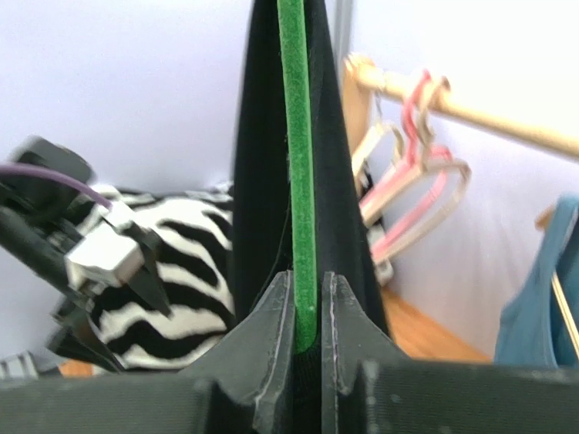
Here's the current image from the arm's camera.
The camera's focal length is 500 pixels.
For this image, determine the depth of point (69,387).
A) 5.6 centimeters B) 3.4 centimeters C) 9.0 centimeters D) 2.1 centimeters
B
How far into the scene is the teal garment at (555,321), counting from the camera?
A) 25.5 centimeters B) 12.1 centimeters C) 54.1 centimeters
C
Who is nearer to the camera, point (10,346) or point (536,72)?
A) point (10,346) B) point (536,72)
B
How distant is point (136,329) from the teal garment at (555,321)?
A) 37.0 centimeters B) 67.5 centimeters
B
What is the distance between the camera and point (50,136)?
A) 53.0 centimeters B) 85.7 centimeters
B
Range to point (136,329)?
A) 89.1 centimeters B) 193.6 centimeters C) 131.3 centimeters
A
